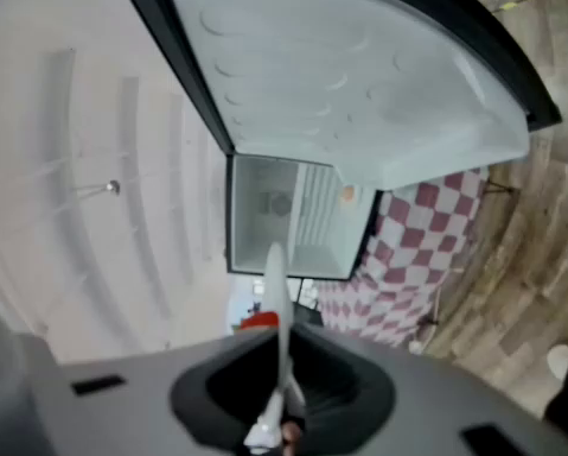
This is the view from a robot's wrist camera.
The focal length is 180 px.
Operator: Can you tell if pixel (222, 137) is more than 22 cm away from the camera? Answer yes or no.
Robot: yes
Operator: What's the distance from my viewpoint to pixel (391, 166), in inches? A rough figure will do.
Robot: 13 in from the camera.
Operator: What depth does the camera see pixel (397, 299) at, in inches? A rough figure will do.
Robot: I'd estimate 22 in.
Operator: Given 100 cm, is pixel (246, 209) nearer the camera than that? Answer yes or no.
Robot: yes
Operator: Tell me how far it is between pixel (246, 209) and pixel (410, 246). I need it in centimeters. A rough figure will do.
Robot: Approximately 57 cm.
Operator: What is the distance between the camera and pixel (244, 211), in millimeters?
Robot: Close to 645 mm.
